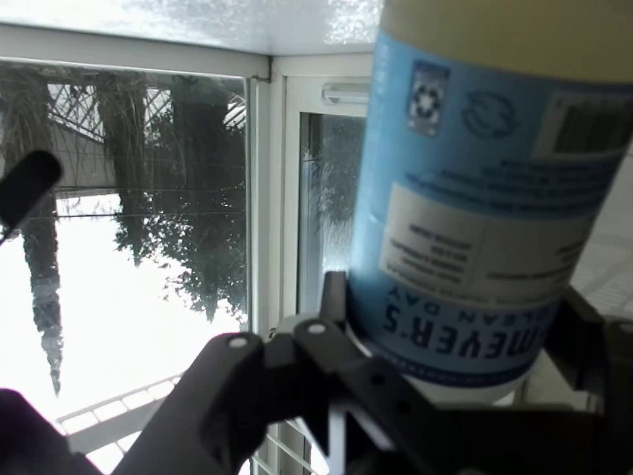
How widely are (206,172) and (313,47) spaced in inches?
8.22

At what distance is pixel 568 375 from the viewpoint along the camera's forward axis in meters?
0.132

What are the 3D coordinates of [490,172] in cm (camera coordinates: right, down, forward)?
(3.7, -1.4, 10.0)

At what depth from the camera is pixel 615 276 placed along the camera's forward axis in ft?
1.037

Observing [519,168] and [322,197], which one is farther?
[322,197]

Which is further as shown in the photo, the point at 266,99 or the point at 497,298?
the point at 266,99

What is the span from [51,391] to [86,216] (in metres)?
0.190

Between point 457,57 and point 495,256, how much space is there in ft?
0.149

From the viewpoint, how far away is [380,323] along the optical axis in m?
0.131

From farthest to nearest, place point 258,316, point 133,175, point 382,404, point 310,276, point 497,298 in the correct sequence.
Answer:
point 258,316
point 310,276
point 133,175
point 497,298
point 382,404

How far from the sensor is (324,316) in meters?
0.127

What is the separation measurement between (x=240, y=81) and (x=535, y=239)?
0.470m

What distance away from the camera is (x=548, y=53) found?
0.282ft

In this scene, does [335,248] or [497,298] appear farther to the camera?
[335,248]

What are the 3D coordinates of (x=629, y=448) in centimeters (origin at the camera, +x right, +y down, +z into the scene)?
(4.8, 3.2, 7.1)

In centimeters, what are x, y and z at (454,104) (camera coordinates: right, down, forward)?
(2.8, -2.7, 9.6)

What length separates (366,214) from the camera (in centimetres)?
12.7

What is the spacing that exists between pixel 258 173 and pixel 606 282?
0.369 metres

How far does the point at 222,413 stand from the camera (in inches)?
3.63

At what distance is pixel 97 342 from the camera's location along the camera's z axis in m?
0.530

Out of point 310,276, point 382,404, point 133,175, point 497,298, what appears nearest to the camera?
point 382,404

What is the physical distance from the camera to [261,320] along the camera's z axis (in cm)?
62.0

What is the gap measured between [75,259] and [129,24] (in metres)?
0.254
